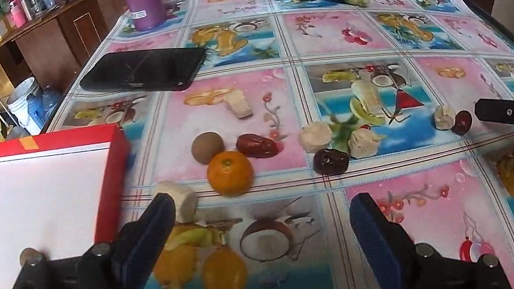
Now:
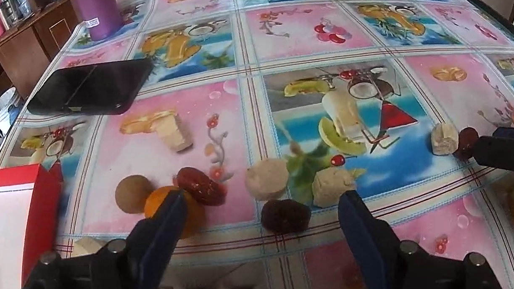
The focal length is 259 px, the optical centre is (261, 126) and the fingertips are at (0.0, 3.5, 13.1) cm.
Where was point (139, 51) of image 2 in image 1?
[189, 41]
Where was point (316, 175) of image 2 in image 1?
[352, 133]
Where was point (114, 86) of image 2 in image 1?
[175, 68]
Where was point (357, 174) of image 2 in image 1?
[380, 138]
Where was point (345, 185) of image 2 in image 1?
[373, 140]
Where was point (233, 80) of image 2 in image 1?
[280, 68]
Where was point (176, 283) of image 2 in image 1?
[245, 215]
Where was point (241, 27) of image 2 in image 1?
[280, 27]
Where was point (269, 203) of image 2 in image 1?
[318, 153]
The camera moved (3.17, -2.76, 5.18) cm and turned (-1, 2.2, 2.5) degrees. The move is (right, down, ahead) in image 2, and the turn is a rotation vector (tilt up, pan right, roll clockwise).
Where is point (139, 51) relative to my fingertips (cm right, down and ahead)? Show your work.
Same point in image 1: (189, 41)
Lens distortion: too large to triangulate
Depth ≈ 28.7 cm
Right of the camera ≈ -15.3 cm
Down from the camera ≈ -9.3 cm
From the fingertips = (right, down, depth) − fingertips = (-15.3, -9.3, 28.7) − (0.0, 3.5, 13.1) = (-15.3, -12.8, 15.6) cm
Between the fingers? no
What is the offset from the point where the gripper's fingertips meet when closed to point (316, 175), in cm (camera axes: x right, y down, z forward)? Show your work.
Same point in image 1: (352, 133)
Lens distortion: small
Without the rotation = (352, 133) rotated by (1, -2.2, -2.5) degrees = (341, 125)
Disparity in y = 125 − 175 = -50 px
Pixels from centre = 125 − 126 = -1 px
Depth = (focal length × move down − pixels from centre × move ahead) ÷ disparity = (259 × (-2.76) − (-1) × 5.18) ÷ (-50) = (-714.84 − (-5.18)) ÷ (-50) = -709.66 ÷ (-50) = 14.2 cm
Right of the camera = (x − centre x) × depth ÷ focal length = (316 − 261) × 14.2 ÷ 259 = 3.0 cm
Down from the camera = (y − centre y) × depth ÷ focal length = (175 − 126) × 14.2 ÷ 259 = 2.7 cm
From the fingertips = (right, down, depth) − fingertips = (3.0, 2.7, 14.2) − (0.0, 3.5, 13.1) = (3.0, -0.8, 1.1) cm
Between the fingers? maybe
